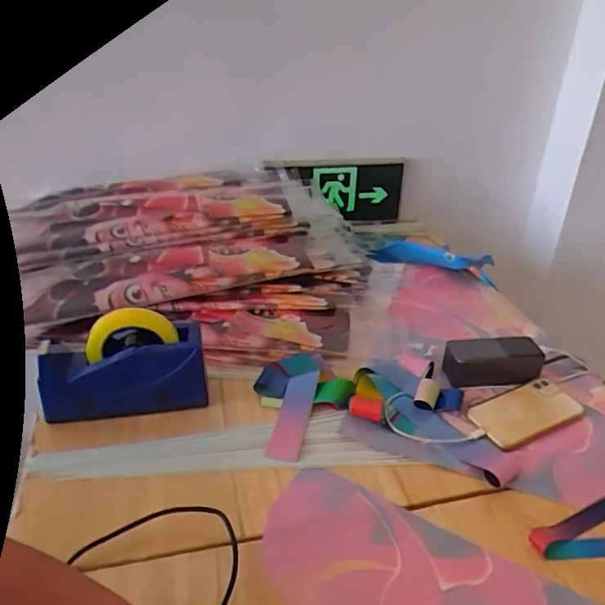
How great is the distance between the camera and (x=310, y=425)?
65.4 centimetres

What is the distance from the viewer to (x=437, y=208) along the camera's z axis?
56.98 inches

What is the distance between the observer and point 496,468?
1.932 ft

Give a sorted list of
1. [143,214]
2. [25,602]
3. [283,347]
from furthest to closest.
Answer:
[143,214] → [283,347] → [25,602]

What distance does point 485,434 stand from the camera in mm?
643

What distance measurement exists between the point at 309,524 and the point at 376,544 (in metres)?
0.071

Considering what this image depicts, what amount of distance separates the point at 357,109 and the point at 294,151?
0.219 m

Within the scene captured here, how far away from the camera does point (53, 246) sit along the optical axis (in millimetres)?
869

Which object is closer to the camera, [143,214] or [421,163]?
[143,214]

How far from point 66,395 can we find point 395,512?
408 millimetres

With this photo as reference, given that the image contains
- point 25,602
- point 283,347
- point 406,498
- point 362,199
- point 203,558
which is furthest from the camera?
point 362,199

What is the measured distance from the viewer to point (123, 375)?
0.636 m

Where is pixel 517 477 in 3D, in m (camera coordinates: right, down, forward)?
(0.245, 0.199, 0.594)

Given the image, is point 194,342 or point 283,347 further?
point 283,347

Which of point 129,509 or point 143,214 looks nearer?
point 129,509

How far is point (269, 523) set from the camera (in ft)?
1.790

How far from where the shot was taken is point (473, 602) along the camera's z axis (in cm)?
47.5

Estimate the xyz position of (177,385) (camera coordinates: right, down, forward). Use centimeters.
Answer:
(-15.9, 10.6, 66.4)

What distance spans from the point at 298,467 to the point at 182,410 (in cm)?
17.5

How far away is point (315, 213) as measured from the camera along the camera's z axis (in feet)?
3.240

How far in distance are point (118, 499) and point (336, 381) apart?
305 mm

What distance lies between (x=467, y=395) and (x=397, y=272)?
0.348 metres

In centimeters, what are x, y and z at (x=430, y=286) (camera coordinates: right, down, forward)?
(23.8, -3.0, 97.0)
